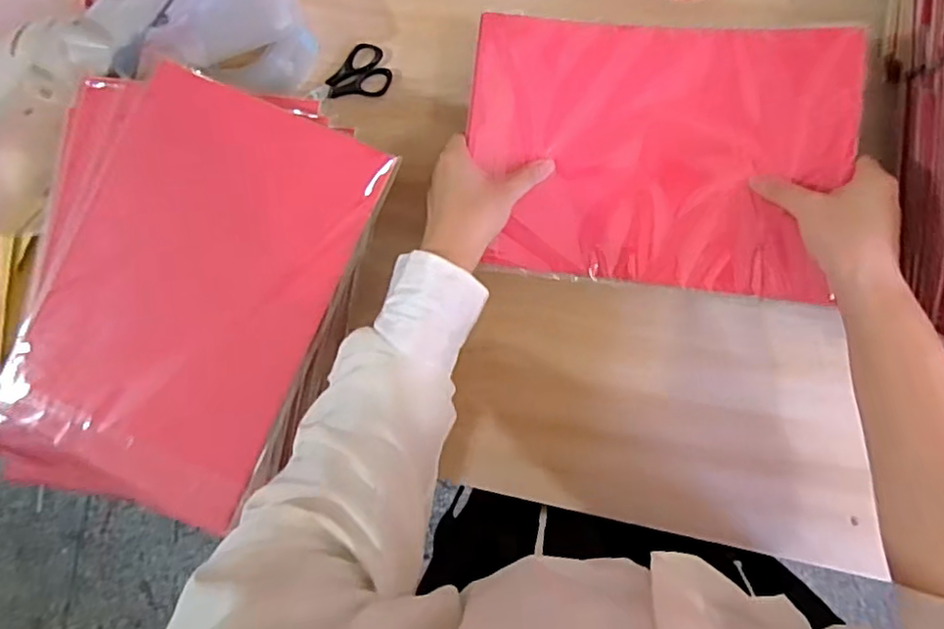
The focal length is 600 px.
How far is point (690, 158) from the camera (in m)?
0.458
